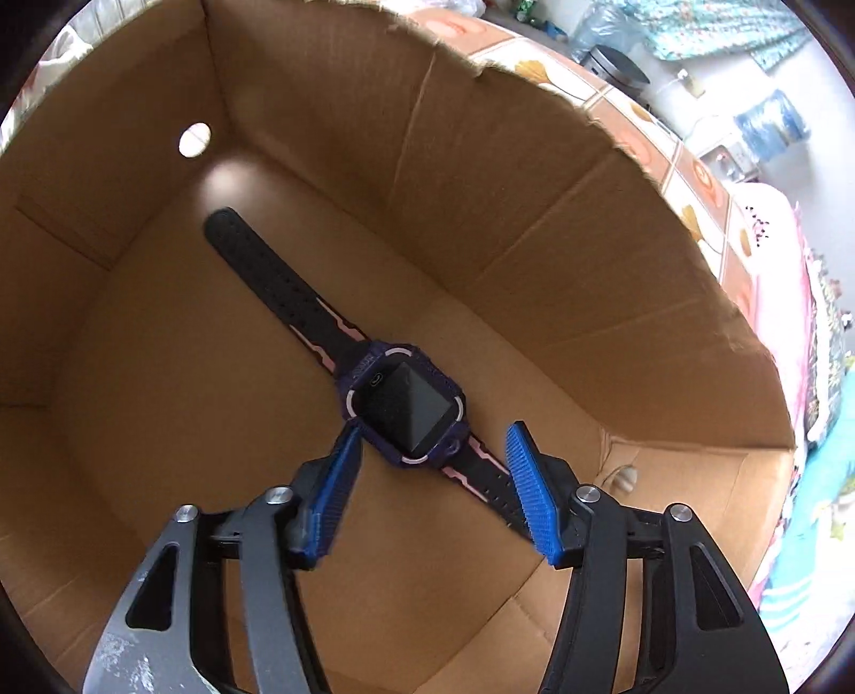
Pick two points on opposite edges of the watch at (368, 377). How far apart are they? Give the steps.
True size ~ 3.9 cm
Opposite edges: (340, 406), (402, 343)
Apparent size = sqrt((402 - 340)**2 + (406 - 343)**2) = 88 px
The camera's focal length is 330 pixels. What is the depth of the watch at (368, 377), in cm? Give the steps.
Distance = focal length * true size / apparent size = 330 * 3.9 / 88 = 14.6 cm
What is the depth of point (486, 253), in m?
0.132
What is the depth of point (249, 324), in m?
0.142
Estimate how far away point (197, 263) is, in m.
0.137
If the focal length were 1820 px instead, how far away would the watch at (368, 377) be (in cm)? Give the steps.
Distance = focal length * true size / apparent size = 1820 * 3.9 / 88 = 80.7 cm
